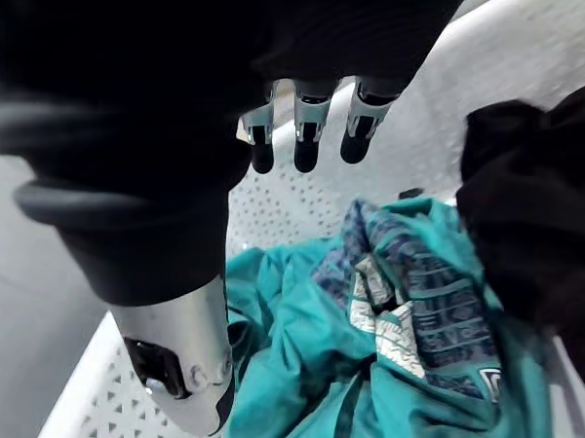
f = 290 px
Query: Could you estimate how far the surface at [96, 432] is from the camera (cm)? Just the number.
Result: 15.6
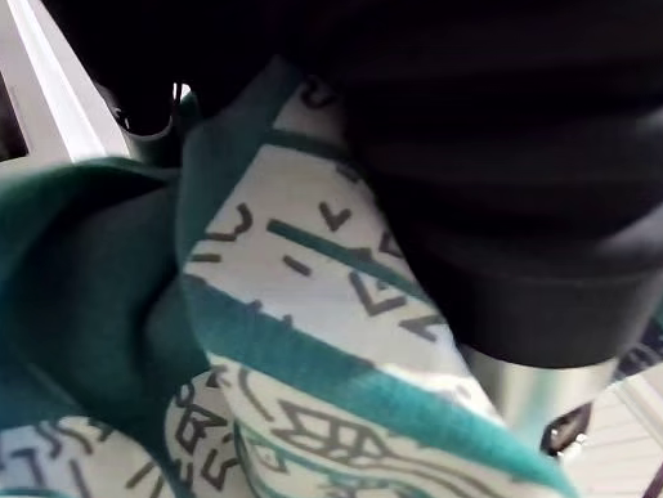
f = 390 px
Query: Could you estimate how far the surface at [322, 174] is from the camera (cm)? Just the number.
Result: 6.7
